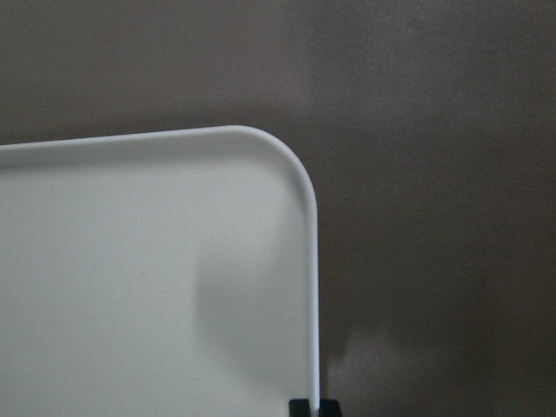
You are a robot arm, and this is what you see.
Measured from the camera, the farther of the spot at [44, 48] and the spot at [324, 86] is the spot at [44, 48].
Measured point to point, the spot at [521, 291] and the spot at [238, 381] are 128 millimetres apart.
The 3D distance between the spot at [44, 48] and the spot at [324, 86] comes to 164 millimetres.
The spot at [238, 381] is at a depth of 173 millimetres.
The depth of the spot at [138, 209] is 189 millimetres.
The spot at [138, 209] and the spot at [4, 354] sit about 103 millimetres from each other.
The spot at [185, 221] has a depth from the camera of 183 millimetres.
